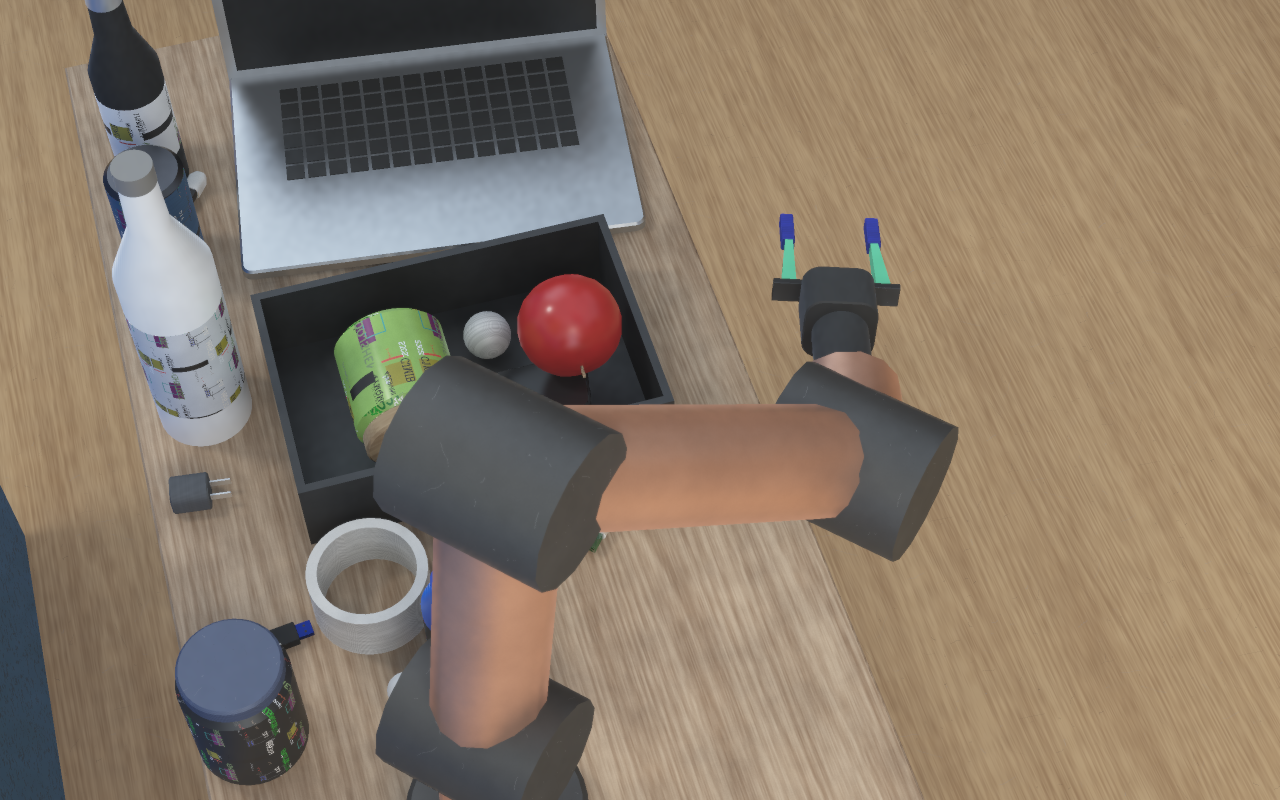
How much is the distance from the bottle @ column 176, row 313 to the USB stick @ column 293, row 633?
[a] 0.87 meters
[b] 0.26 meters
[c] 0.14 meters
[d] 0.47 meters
b
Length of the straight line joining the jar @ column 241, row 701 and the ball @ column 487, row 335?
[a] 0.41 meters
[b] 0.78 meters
a
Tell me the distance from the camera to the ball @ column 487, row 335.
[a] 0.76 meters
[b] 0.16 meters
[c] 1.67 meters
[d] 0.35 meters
c
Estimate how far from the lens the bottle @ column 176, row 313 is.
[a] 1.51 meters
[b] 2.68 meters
a
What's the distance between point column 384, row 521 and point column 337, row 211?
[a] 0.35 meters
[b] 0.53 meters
a
